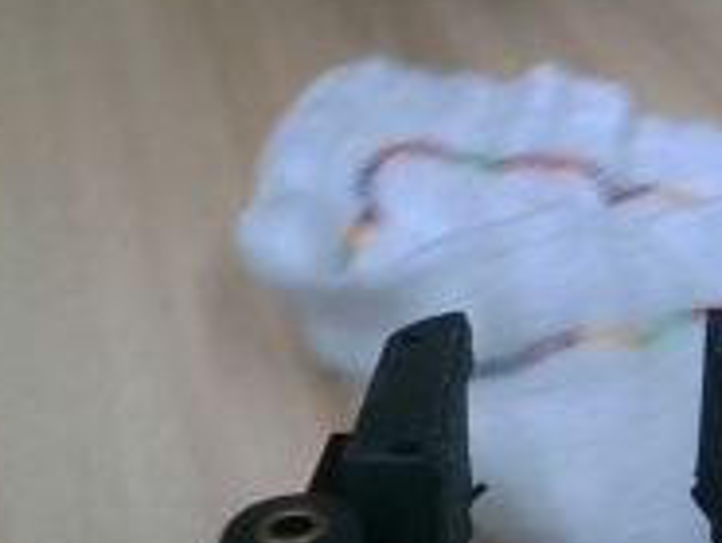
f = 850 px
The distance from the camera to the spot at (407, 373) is 9 centimetres.
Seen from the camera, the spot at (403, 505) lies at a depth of 7 centimetres.
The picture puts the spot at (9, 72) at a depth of 25 centimetres.
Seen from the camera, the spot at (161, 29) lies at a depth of 26 centimetres.
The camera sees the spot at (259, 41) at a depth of 25 centimetres.
